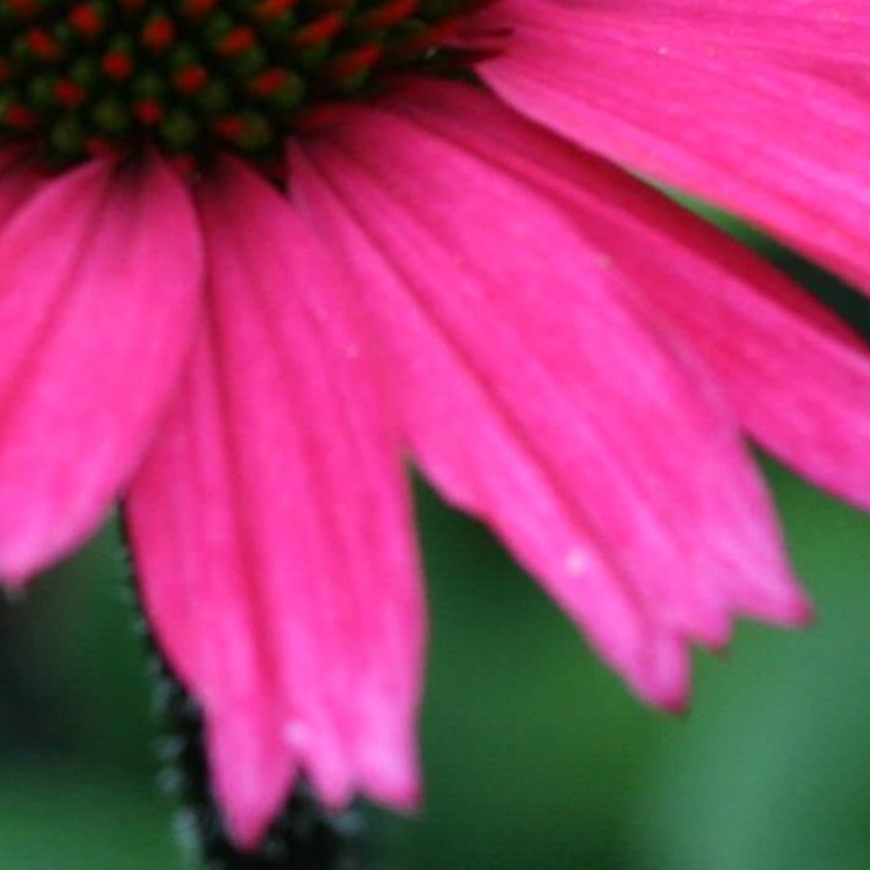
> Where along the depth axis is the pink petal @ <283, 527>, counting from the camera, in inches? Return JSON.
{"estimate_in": 6.9}
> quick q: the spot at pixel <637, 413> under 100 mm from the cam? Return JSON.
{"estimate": false}
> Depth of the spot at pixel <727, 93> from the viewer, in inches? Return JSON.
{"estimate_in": 7.5}
